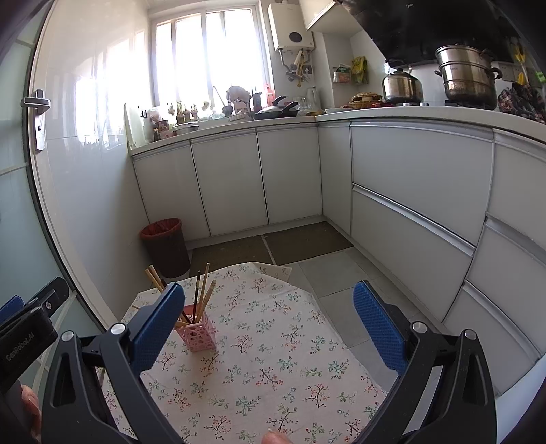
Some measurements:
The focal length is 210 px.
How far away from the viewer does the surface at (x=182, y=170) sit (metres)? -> 1.183 m.
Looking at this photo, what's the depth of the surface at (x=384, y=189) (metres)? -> 0.782 m.
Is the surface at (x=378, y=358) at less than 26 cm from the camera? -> No.
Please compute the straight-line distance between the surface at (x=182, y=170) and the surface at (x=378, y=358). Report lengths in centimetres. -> 137.1 cm.
